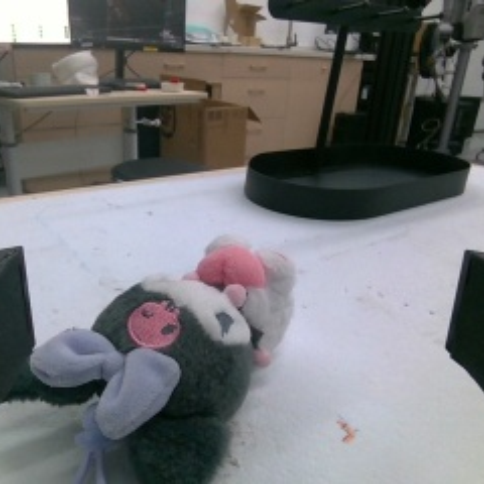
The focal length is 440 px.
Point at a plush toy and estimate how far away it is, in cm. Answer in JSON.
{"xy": [162, 357], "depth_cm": 14.0}
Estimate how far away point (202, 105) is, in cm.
230.7
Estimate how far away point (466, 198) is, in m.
0.48
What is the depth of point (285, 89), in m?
2.92
